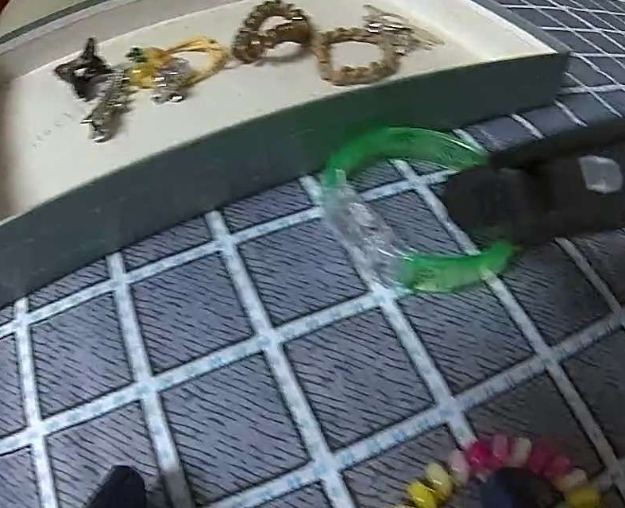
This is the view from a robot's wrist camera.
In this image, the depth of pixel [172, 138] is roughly 20.8 centimetres.
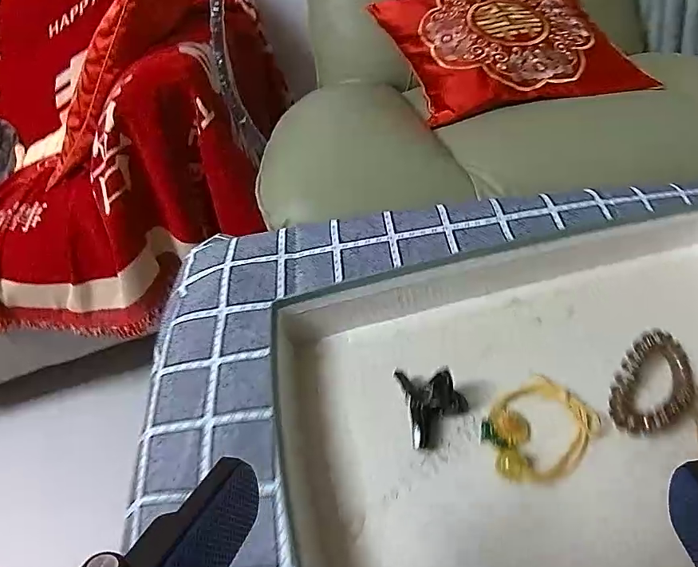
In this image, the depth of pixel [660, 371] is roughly 21.0 centimetres.
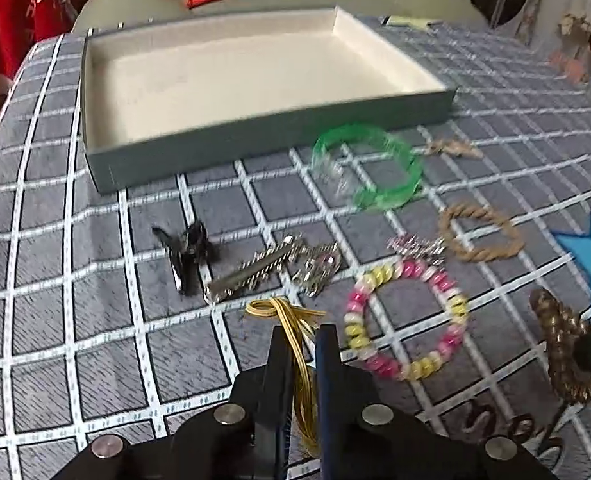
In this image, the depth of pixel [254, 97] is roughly 31.0 centimetres.
